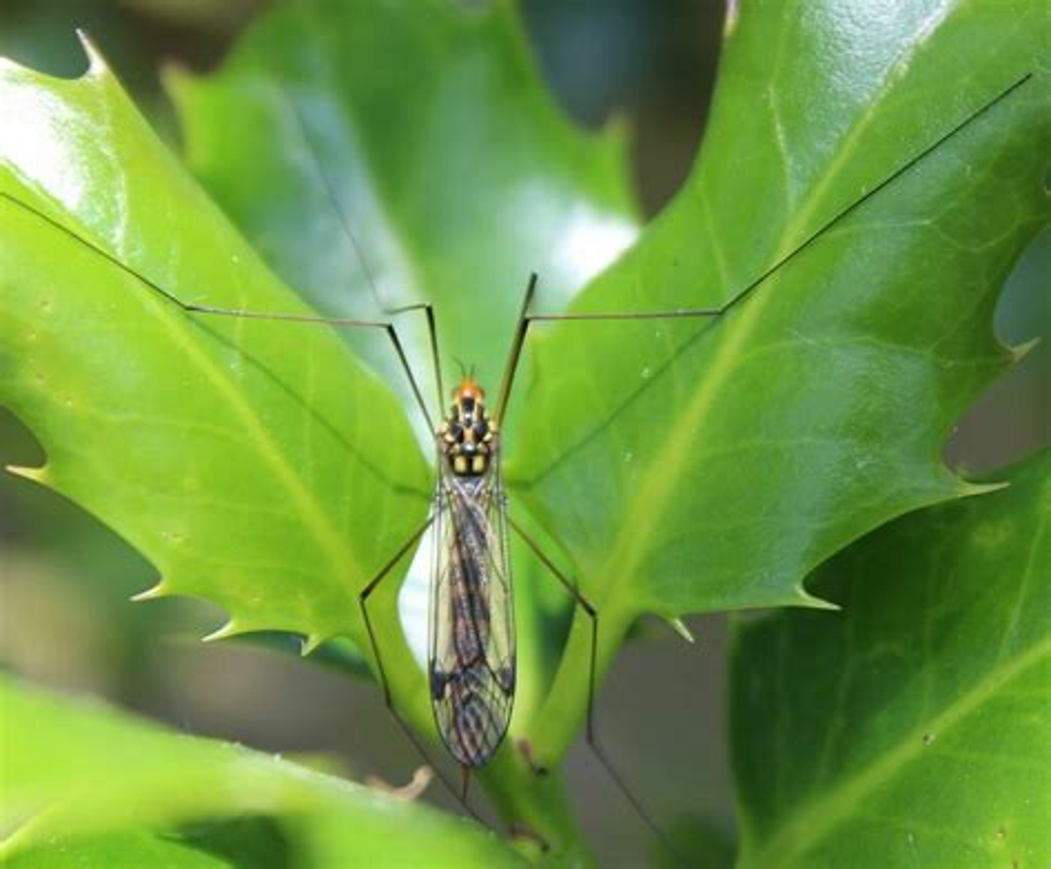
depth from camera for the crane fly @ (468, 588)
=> 92 mm
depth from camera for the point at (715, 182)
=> 79 mm
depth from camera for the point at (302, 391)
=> 79 mm
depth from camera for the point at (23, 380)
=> 74 mm
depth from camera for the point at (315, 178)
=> 103 mm
